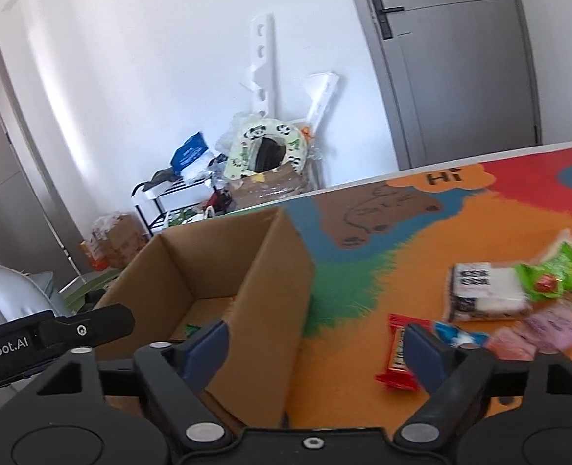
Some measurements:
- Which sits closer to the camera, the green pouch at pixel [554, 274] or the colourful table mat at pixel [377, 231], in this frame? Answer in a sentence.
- The closer one is the green pouch.
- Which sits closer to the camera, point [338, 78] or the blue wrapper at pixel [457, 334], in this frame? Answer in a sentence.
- The closer one is the blue wrapper at pixel [457, 334].
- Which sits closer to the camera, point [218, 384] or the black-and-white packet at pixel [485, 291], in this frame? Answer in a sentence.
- The closer one is point [218, 384].
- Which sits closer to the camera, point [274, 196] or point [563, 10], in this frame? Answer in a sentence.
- The closer one is point [563, 10].
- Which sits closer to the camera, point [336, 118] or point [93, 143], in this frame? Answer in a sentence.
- The closer one is point [336, 118].
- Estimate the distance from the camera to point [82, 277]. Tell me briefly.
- 262.7 cm or so.
